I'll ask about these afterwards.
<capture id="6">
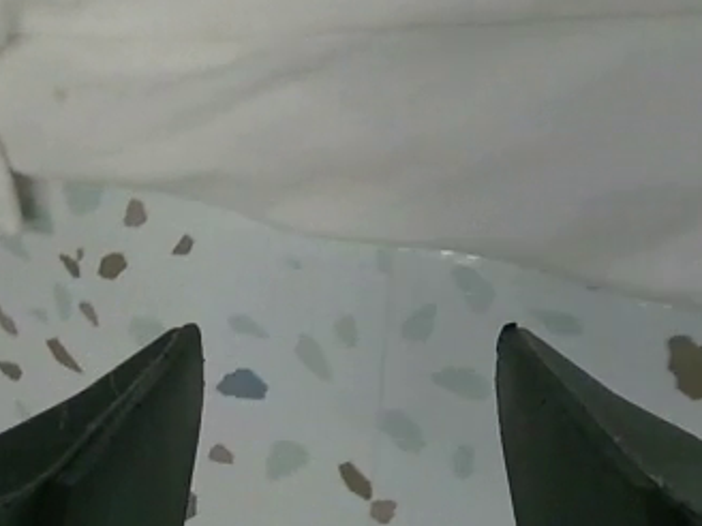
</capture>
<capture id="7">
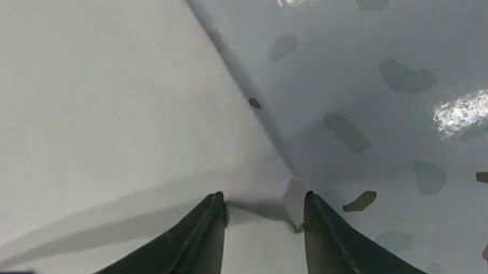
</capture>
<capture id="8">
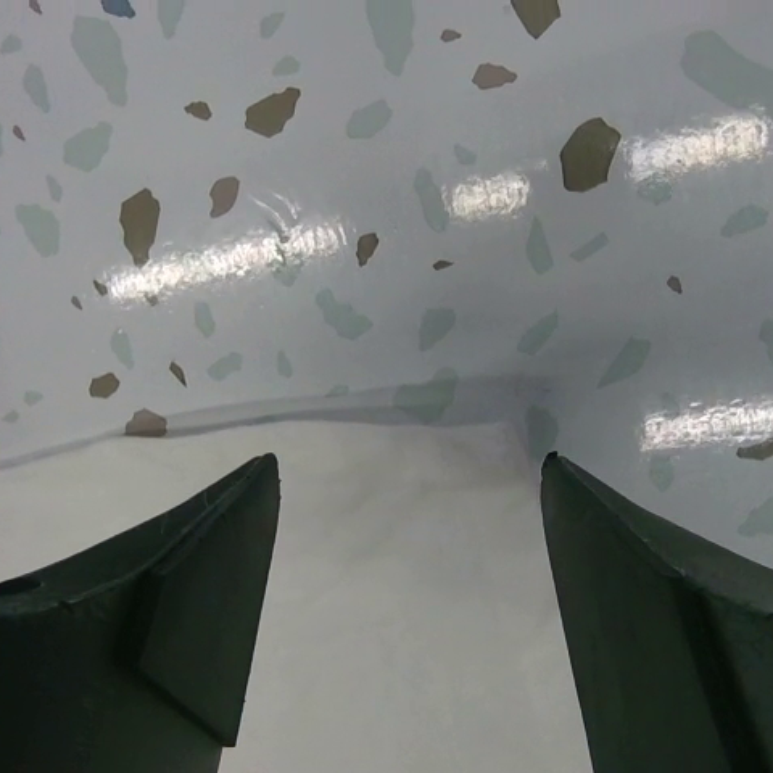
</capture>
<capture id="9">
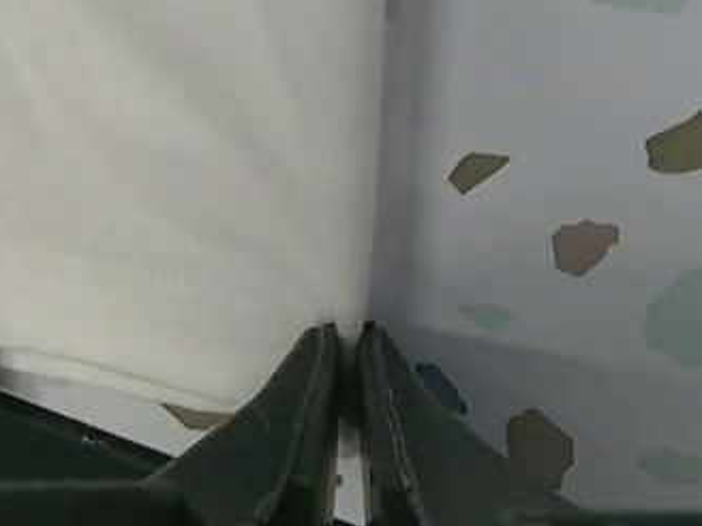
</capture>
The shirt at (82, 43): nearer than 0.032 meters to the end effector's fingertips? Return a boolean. false
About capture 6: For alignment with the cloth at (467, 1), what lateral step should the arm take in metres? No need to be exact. 0.03 meters to the right
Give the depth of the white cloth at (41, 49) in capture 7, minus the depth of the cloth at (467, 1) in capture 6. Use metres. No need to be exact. -0.04 meters
